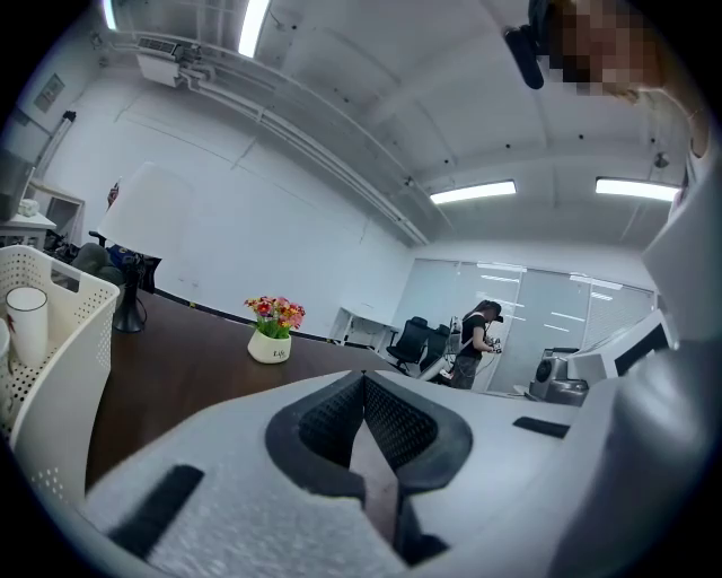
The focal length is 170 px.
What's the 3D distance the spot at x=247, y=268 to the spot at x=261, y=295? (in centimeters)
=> approx. 45 cm
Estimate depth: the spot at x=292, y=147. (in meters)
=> approx. 2.22 m
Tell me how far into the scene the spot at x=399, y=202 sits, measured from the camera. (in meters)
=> approx. 3.22 m
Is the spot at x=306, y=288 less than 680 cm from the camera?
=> yes
